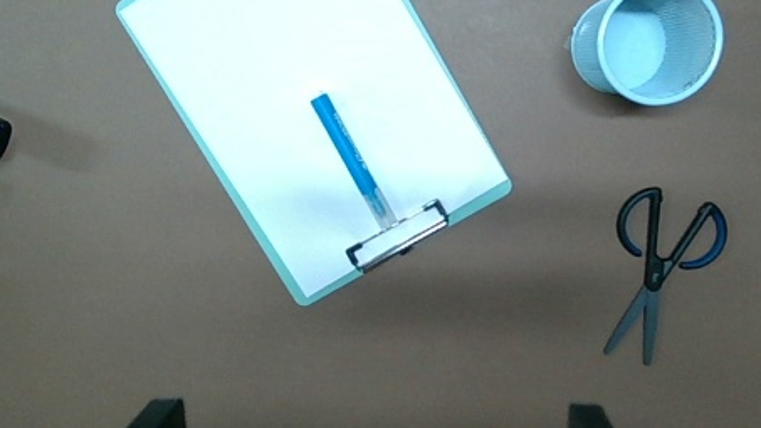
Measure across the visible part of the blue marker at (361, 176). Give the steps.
True size ≈ 12.8 cm
Endpoints: (318, 98), (390, 227)
Size in the image = √((390 - 318)² + (227 - 98)²) = 148 px
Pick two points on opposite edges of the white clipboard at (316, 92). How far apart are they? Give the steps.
True size ≈ 22.0 cm
Endpoints: (206, 157), (424, 30)
Size in the image = √((424 - 206)² + (157 - 30)²) = 252 px
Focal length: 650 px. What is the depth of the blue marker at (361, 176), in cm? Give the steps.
Depth = focal length · true size / size in the image = 650 · 12.8 / 148 = 56.2 cm
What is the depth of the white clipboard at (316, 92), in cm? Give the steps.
Depth = focal length · true size / size in the image = 650 · 22.0 / 252 = 56.7 cm
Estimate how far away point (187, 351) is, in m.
0.601
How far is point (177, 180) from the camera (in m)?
0.576
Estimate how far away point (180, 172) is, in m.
0.575
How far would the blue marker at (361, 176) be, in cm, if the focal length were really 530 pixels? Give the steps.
Depth = focal length · true size / size in the image = 530 · 12.8 / 148 = 45.8 cm
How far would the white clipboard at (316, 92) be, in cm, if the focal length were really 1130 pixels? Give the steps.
Depth = focal length · true size / size in the image = 1130 · 22.0 / 252 = 98.7 cm
